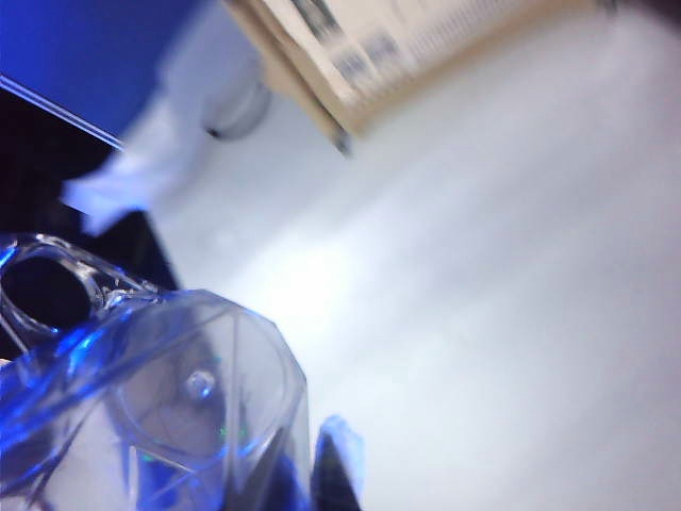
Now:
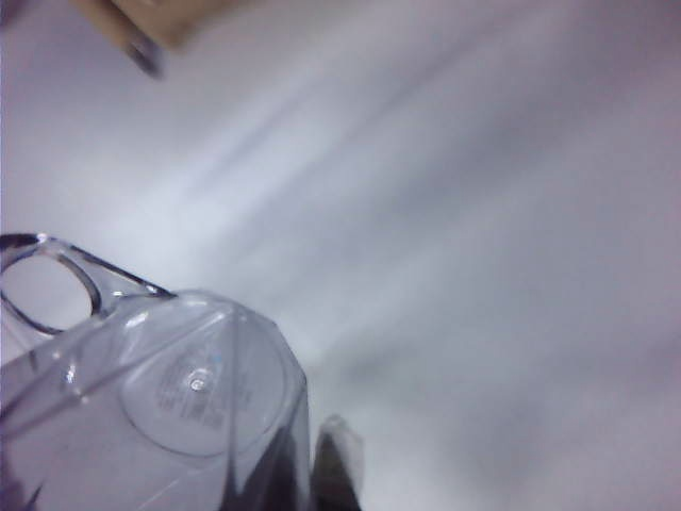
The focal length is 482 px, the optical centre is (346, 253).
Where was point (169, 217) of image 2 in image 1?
[357, 241]
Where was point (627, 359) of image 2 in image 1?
out of view
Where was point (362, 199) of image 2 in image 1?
[491, 220]
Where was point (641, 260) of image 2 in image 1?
out of view
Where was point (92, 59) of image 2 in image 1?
[306, 148]
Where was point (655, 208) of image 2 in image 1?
out of view
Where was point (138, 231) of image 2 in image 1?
[337, 252]
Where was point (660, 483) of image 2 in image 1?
out of view
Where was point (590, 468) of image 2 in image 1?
out of view
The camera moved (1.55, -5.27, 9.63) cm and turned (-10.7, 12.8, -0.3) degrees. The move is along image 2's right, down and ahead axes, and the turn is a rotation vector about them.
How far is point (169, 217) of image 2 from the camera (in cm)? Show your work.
Match in image 1: (357, 241)
Lens distortion: small
Corrected for the turn = (357, 241) rotated by (10.7, -12.8, 0.3) degrees = (247, 148)
Shift in x = 247 − 169 = 78 px
Pixels from centre = 247 − 346 = -99 px
Depth = (focal length × move right − pixels from centre × move ahead) ÷ shift = (482 × 1.55 − (-99) × 9.63) ÷ 78 = (747.1 − (-953.37)) ÷ 78 = 1700.47 ÷ 78 = 21.8 cm
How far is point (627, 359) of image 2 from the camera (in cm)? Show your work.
Match in image 1: out of view, so can't triangulate
Depth by eye ≈ 16.6 cm
